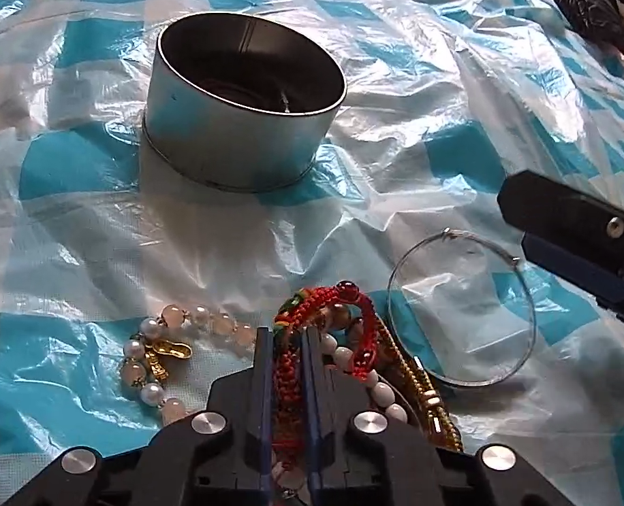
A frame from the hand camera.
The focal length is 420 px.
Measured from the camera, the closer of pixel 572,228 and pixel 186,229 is pixel 572,228.
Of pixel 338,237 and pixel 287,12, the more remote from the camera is pixel 287,12.
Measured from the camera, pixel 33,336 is 0.117 metres away.
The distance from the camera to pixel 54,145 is 0.169 metres.
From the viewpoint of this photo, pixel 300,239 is 0.184 metres away.
